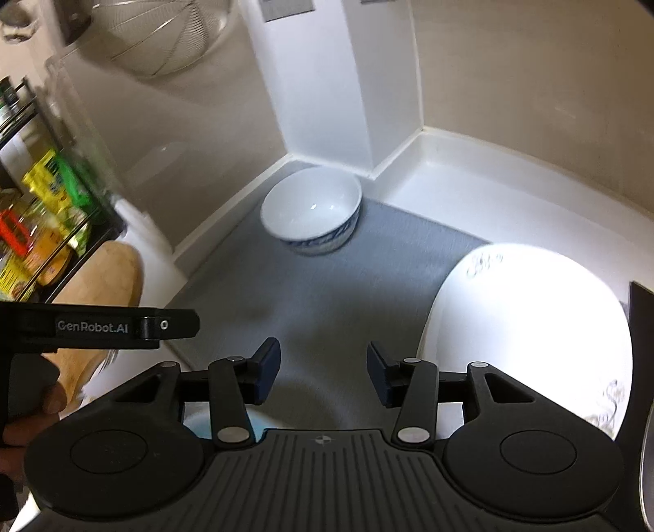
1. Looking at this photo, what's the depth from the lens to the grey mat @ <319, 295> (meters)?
0.322
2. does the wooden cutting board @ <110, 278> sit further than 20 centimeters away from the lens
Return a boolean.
true
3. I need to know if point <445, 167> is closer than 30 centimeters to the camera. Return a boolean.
false
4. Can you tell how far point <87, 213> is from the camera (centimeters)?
43.2
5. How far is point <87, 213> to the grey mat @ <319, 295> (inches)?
18.7
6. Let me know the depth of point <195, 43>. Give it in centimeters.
22.1
